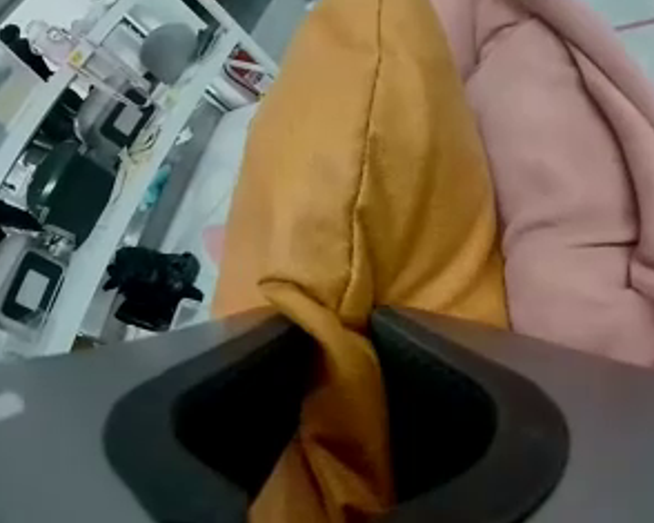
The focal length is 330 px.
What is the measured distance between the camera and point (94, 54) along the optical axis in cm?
82.3

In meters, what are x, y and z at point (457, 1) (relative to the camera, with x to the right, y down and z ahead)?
(0.080, -0.151, 0.151)

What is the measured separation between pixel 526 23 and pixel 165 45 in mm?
1529

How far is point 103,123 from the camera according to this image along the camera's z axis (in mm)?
1093

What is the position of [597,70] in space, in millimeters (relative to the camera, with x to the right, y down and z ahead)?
(106, -65, 93)

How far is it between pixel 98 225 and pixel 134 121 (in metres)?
0.446

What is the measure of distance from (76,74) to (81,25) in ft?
0.626

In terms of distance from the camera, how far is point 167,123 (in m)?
1.086

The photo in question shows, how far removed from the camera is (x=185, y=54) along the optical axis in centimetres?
120.6

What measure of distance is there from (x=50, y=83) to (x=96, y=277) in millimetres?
607

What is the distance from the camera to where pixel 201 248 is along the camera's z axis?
1.450 m

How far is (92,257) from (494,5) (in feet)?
4.115

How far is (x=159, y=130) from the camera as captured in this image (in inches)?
42.40

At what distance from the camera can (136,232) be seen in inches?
62.50

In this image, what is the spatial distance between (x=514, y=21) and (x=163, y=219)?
179.8 centimetres

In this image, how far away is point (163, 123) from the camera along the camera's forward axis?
108.3cm

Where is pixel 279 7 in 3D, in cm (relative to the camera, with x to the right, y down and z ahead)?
(-40.7, -190.4, 207.3)

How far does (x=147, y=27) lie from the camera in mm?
1328
